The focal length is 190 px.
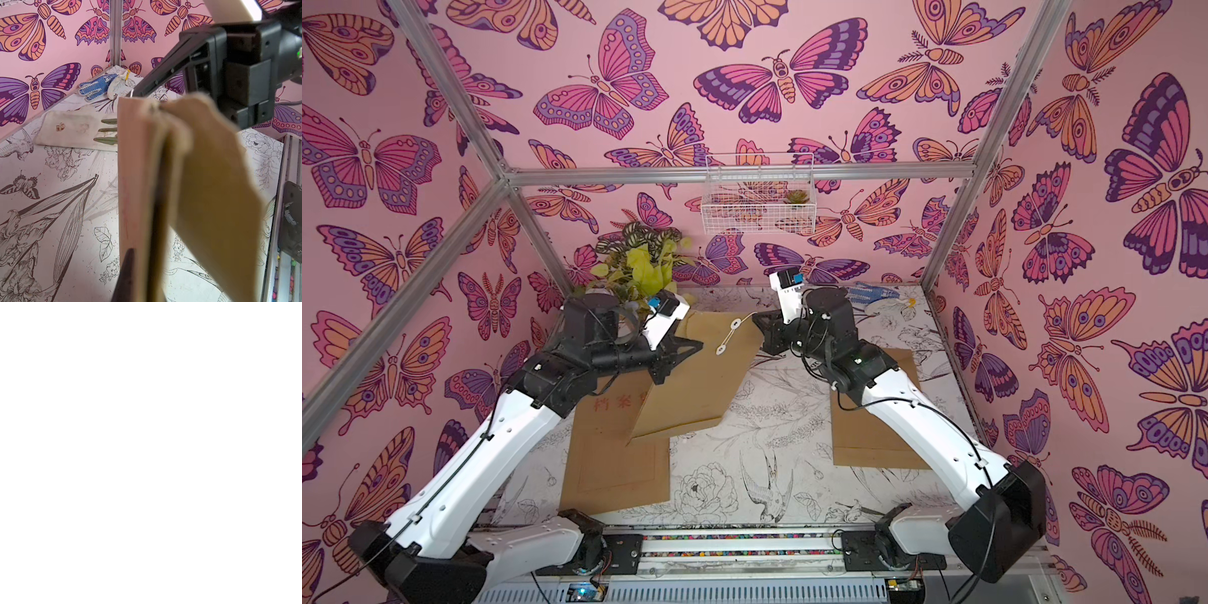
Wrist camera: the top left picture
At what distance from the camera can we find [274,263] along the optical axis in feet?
1.44

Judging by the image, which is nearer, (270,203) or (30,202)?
(30,202)

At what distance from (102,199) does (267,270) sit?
393mm

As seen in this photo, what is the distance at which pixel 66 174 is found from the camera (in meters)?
0.48

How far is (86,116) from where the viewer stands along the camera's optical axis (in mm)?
595

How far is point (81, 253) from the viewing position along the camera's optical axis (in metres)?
0.38

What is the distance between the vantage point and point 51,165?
0.49 m

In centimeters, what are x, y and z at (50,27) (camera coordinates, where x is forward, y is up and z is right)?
(53.9, 33.5, -29.0)

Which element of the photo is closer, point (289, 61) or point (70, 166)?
point (289, 61)

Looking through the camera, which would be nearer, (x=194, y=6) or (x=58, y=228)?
(x=58, y=228)

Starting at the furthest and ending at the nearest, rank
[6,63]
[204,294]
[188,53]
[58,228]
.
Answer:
1. [6,63]
2. [58,228]
3. [204,294]
4. [188,53]

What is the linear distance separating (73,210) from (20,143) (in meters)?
0.25

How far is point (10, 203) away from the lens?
41.5 cm

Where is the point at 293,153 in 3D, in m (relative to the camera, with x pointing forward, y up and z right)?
(0.662, -0.010, 0.467)

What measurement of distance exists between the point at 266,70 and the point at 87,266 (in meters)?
0.41

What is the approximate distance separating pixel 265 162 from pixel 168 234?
651 mm

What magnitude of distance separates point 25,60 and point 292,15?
1.942 ft

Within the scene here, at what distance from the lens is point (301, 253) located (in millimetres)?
457

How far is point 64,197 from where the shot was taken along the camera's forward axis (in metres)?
0.45

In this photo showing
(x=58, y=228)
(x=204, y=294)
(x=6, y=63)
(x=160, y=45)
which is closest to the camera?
(x=204, y=294)

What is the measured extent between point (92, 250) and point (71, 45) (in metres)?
0.59

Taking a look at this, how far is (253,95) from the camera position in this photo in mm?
144

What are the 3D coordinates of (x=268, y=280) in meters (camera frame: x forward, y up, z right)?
(0.415, -0.254, 0.246)
